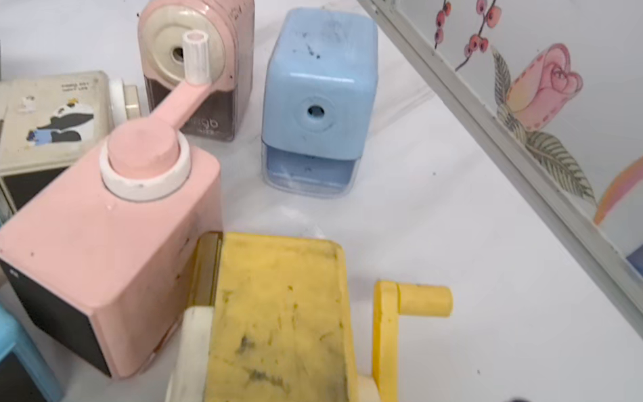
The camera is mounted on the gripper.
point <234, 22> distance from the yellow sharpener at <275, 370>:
0.166 m
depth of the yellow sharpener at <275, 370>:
0.145 m
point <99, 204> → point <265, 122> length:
0.092 m
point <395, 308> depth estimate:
0.163 m
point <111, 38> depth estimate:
0.340 m
